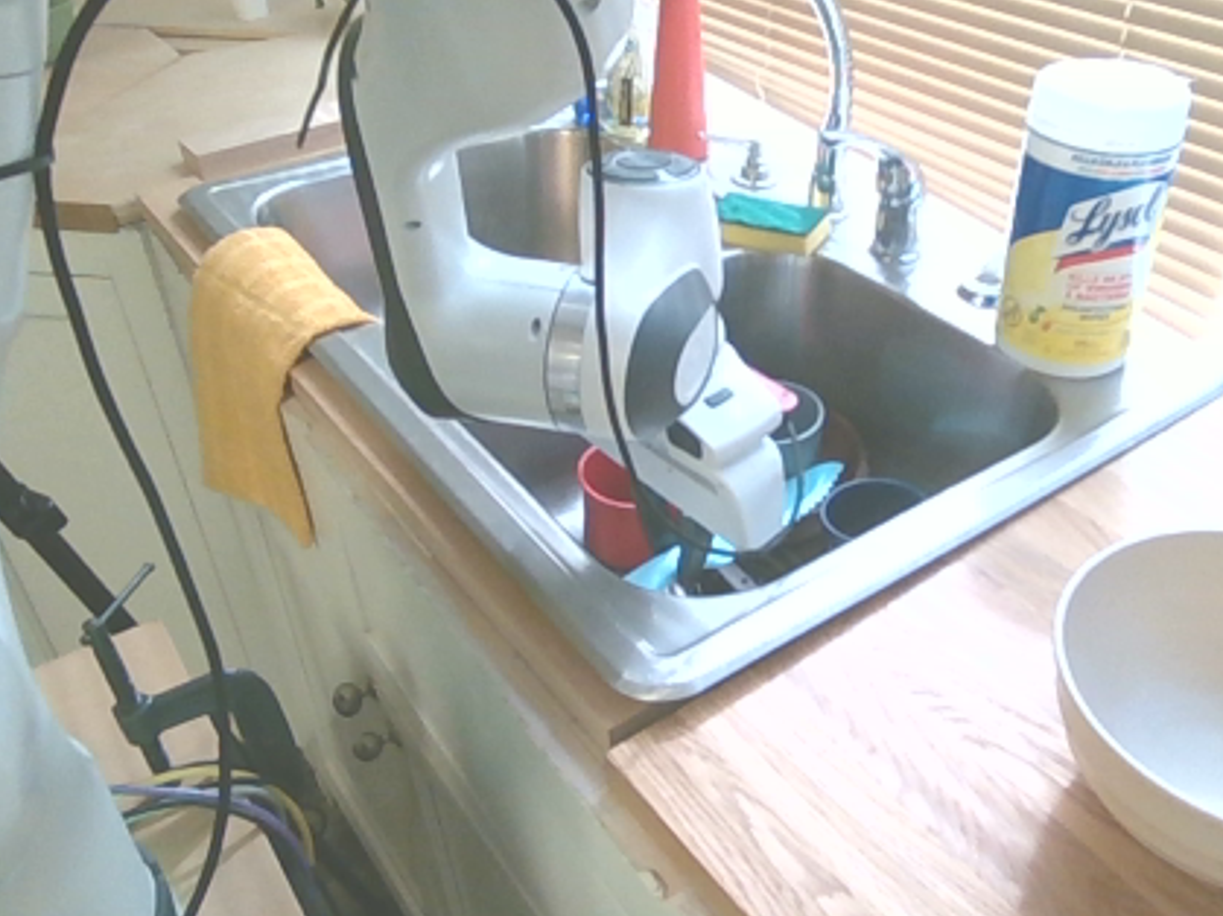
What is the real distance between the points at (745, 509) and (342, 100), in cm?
34.7
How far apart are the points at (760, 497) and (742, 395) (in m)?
0.067
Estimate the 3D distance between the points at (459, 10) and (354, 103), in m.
0.110
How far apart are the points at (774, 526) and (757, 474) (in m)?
0.049
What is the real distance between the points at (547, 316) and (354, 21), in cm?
19.1
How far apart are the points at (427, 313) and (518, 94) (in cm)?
19.0
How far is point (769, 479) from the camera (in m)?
0.745
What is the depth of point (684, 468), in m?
0.778
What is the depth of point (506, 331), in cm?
62.5
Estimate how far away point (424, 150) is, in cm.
58.7
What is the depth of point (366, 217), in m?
0.607
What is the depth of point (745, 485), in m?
0.733
